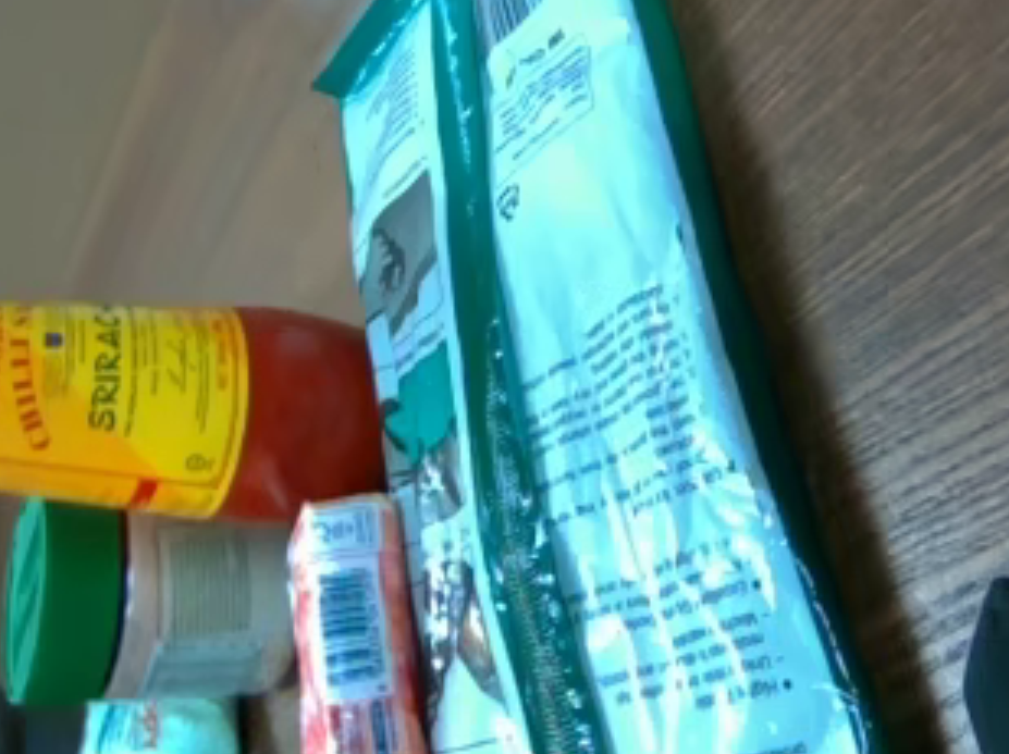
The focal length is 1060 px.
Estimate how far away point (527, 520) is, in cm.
21.1
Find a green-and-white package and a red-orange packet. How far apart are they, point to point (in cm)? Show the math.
Green-and-white package: pixel (641, 677), depth ~ 18.4 cm
Red-orange packet: pixel (364, 742), depth ~ 22.8 cm
Difference in the image plane ~ 6.2 cm
Depth difference = 22.8 - 18.4 = 4.4 cm
Total distance = sqrt(difference in the image plane**2 + depth difference**2) = sqrt(6.2**2 + 4.4**2) = 7.6 cm
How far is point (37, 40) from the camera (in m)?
0.66
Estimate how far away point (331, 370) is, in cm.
29.0
